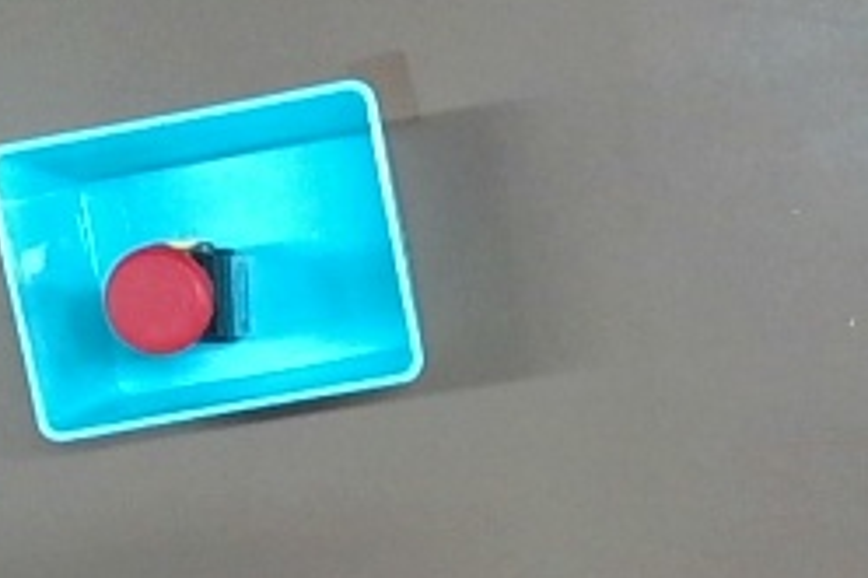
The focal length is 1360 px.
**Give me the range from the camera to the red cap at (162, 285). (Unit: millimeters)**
Estimated at 484 millimeters.

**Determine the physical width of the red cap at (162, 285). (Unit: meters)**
Something like 0.037 meters.

